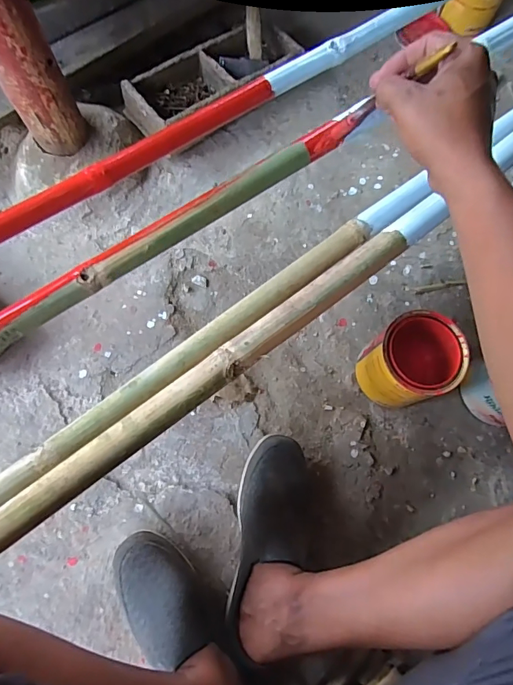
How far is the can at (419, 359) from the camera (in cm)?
61.2
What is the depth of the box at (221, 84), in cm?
74.4
